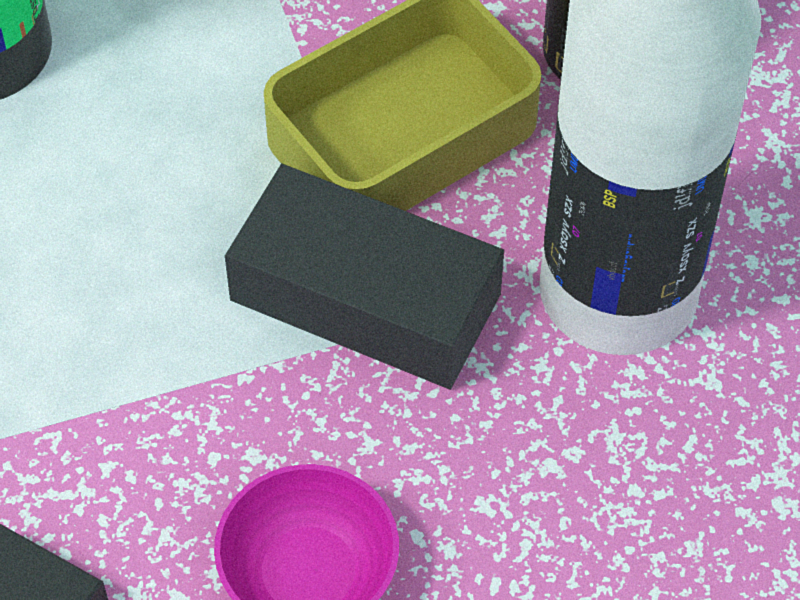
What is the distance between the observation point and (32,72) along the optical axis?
124.1cm

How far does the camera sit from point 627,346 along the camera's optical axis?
1.141m

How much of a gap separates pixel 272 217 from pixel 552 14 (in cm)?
20.7

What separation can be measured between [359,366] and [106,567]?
17.4 cm

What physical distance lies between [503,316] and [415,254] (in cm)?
6.8

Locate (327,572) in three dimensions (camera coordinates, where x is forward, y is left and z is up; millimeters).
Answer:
(1075, 37, -138)

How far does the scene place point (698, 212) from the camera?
3.439 ft

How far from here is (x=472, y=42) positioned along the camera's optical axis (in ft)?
4.100

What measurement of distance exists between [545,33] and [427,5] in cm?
7.1

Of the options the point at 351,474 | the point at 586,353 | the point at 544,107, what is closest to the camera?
the point at 351,474

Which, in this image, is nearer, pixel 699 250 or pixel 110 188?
pixel 699 250

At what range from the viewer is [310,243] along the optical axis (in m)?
1.130

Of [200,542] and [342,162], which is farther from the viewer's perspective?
[342,162]

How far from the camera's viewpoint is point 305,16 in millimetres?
1273

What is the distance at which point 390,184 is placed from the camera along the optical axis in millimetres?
1165

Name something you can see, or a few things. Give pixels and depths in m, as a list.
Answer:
- box (365,275): 1.119 m

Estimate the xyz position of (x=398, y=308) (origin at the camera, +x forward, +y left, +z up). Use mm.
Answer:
(1108, 1, -4)

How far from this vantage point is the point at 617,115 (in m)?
0.976
